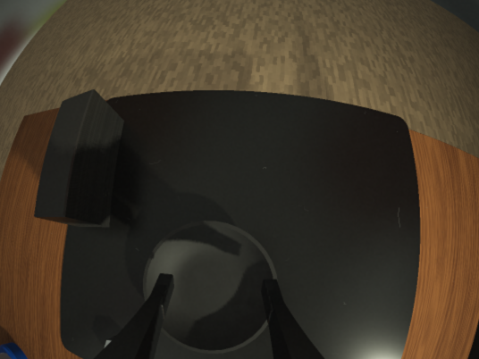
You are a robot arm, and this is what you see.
Estimate how much forward motion is left before the fingertips draw level with the bowl located at 211,286. Measure in cm. 2.7
lateral delta fingertips to the spot at 279,264
Measure in cm. 5.0 right
Before grasping the block located at 80,162, what lateral and vertical alignment move is needed, in cm? 11.8 left and 8.2 up
